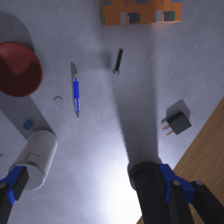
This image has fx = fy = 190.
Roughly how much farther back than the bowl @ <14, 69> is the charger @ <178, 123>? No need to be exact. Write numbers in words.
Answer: sixty-three millimetres
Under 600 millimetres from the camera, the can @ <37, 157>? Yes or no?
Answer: yes
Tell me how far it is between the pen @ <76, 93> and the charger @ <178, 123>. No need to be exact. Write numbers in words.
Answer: two hundred thirty-four millimetres
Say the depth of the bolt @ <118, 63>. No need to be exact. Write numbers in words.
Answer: three hundred seventy-two millimetres
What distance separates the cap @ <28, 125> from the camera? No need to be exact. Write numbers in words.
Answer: four hundred millimetres
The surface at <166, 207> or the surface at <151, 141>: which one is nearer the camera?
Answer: the surface at <166, 207>
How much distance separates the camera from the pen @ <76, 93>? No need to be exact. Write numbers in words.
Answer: three hundred eighty-six millimetres
